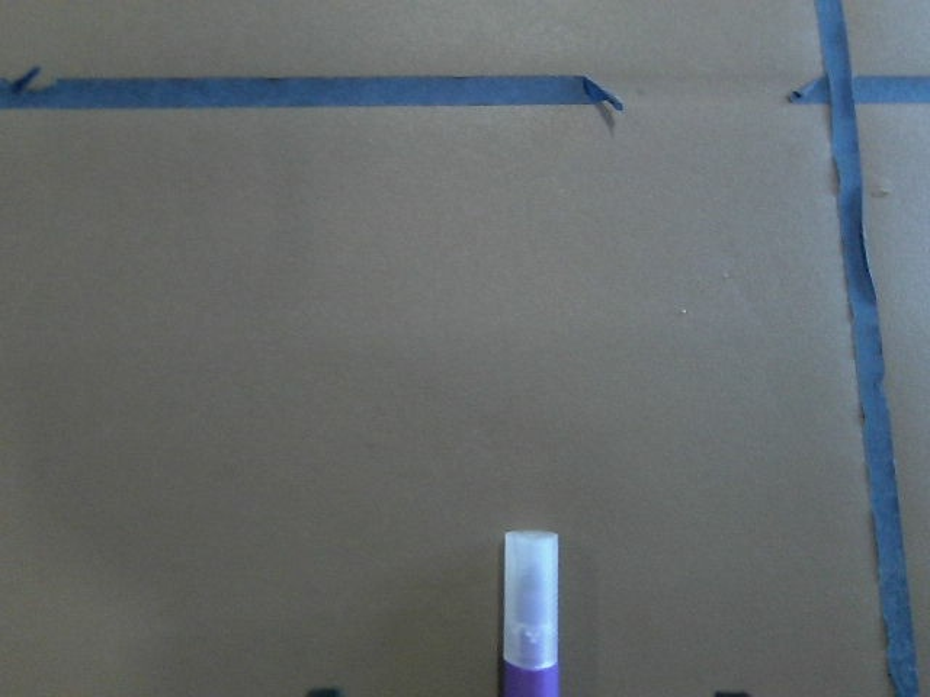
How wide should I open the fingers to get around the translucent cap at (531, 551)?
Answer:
1.5 cm
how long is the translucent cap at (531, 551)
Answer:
3.8 cm
